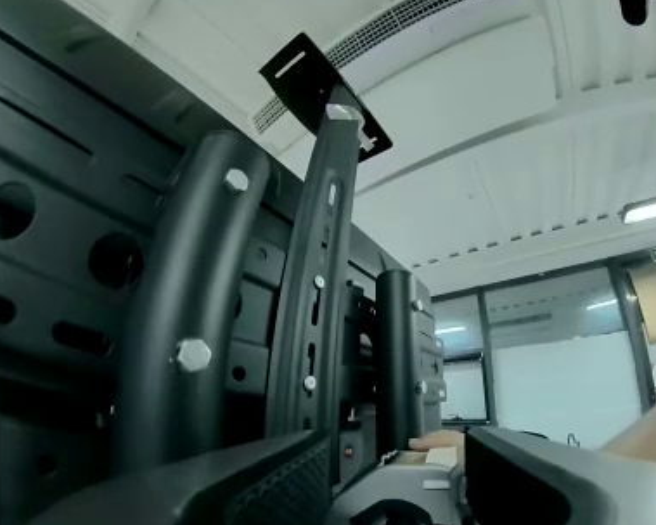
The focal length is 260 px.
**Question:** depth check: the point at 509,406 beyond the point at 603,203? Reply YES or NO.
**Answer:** YES

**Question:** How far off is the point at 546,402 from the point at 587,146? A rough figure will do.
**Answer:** About 2.5 meters

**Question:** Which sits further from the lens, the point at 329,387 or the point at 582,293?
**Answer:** The point at 582,293

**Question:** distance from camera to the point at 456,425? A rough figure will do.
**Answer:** About 2.4 meters

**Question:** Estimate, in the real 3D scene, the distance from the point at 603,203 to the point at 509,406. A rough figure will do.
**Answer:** About 2.4 meters

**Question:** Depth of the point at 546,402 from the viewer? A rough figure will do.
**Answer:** About 1.9 meters

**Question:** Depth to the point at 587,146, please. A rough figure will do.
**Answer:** About 1.3 meters

